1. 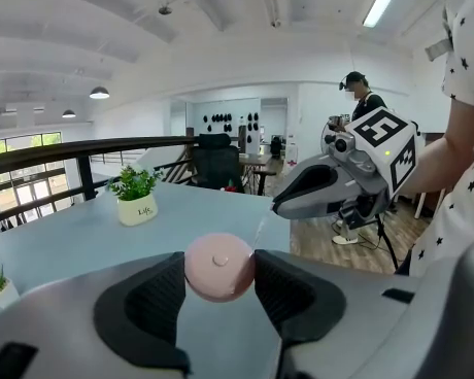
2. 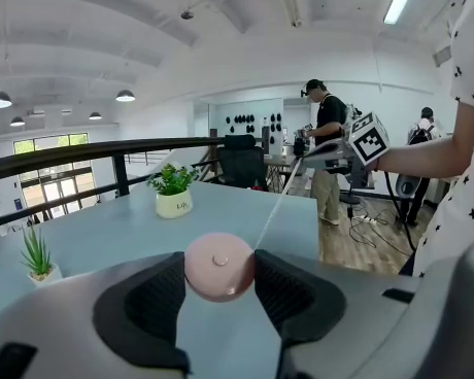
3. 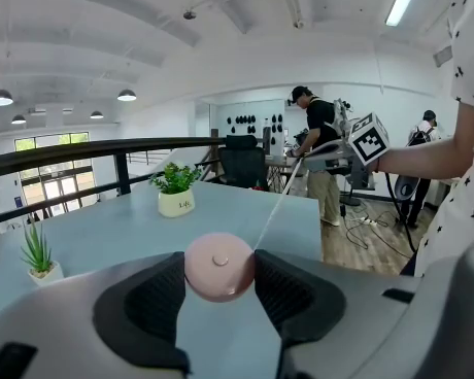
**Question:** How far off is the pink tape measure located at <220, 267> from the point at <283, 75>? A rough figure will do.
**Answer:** 3.7 m.

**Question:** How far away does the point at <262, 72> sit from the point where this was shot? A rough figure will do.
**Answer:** 2.9 m.

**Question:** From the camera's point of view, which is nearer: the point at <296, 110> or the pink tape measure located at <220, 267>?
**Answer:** The pink tape measure located at <220, 267>.

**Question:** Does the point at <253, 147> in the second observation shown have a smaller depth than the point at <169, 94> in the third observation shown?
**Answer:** Yes.

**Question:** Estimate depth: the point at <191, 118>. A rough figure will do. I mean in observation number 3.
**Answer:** 4.0 m.

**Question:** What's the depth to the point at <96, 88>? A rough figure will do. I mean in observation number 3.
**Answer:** 3.4 m.

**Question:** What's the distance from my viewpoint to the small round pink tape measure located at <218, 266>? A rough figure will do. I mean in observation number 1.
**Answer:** 0.1 m.

